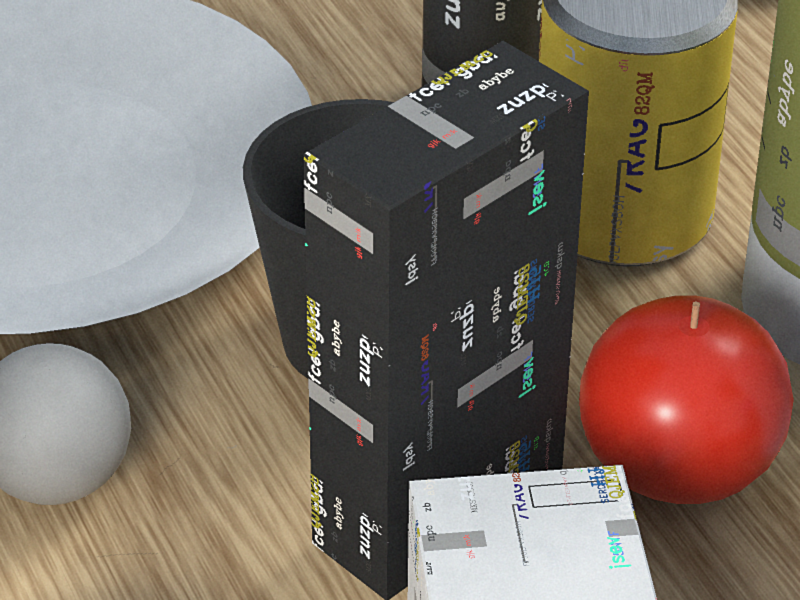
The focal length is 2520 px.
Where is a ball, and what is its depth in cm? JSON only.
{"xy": [59, 424], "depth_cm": 86.1}
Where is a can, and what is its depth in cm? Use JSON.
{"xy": [645, 118], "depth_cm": 94.7}
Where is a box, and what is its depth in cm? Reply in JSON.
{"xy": [439, 297], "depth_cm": 79.3}
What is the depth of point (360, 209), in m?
0.76
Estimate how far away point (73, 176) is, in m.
1.03
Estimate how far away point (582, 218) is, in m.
0.99
